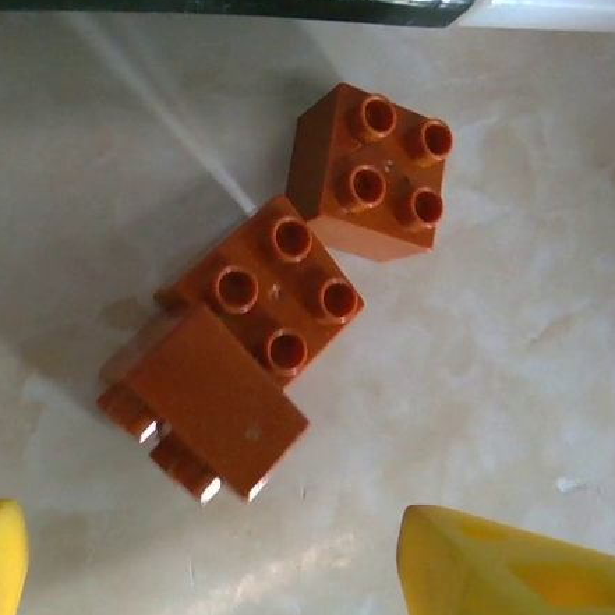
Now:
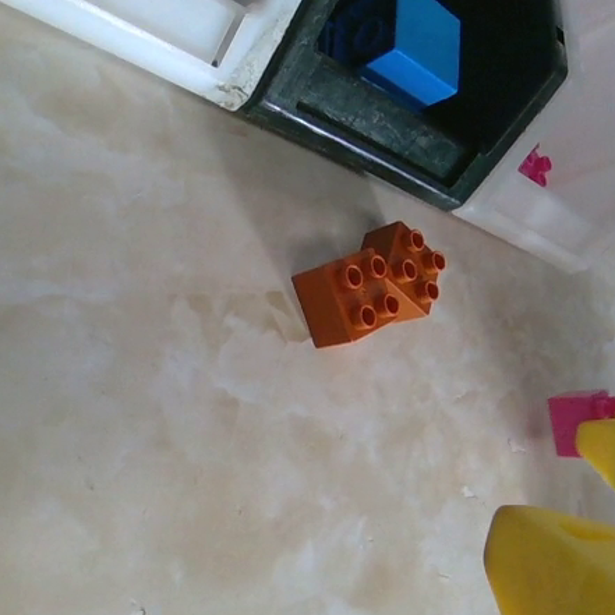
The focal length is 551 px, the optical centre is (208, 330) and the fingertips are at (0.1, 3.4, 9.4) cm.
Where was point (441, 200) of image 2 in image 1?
[423, 8]
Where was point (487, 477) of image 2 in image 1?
[602, 447]
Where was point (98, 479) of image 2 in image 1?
out of view
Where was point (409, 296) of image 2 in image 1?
[383, 229]
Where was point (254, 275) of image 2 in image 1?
[70, 288]
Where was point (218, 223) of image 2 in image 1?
out of view
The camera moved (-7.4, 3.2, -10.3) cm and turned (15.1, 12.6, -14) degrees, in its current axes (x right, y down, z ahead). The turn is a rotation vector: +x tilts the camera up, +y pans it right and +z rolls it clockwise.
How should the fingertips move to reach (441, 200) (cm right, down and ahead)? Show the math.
In image 1: (423, 8)
Lens distortion: small
Corrected for the turn = (423, 8) rotated by (-15.1, -12.6, 14) degrees = (323, 230)
Disparity in x = 323 − 441 = -118 px
Pixels from centre = 323 − 208 = 115 px
Depth = (focal length × move right − pixels from centre × move ahead) ÷ disparity = (551 × (-7.4) − 115 × (-10.3)) ÷ (-118) = (-4077.4 − (-1184.5)) ÷ (-118) = -2892.9 ÷ (-118) = 24.5 cm
Right of the camera = (x − centre x) × depth ÷ focal length = (441 − 208) × 24.5 ÷ 551 = 10.4 cm
Down from the camera = (y − centre y) × depth ÷ focal length = (200 − 330) × 24.5 ÷ 551 = -5.8 cm
Offset = (right, down, depth) − fingertips = (10.4, -5.8, 24.5) − (0.1, 3.4, 9.4) = (10.3, -9.2, 15.1) cm
Would the fingertips close on that exact spot? no
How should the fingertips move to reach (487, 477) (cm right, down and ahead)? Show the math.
In image 1: (602, 447)
Lens distortion: small
Corrected for the turn = (602, 447) rotated by (-15.1, -12.6, 14) degrees = (419, 667)
Disparity in y = 667 − 477 = 190 px
Pixels from centre = 667 − 330 = 337 px
Depth = (focal length × move down − pixels from centre × move ahead) ÷ disparity = (551 × 3.2 − 337 × (-10.3)) ÷ 190 = (1763.2 − (-3471.1)) ÷ 190 = 5234.3 ÷ 190 = 27.5 cm
Right of the camera ≈ 14.1 cm
Down from the camera ≈ 7.4 cm
Offset = (right, down, depth) − fingertips = (14.1, 7.4, 27.5) − (0.1, 3.4, 9.4) = (14.0, 4.0, 18.1) cm
Would the fingertips close on that exact spot? no
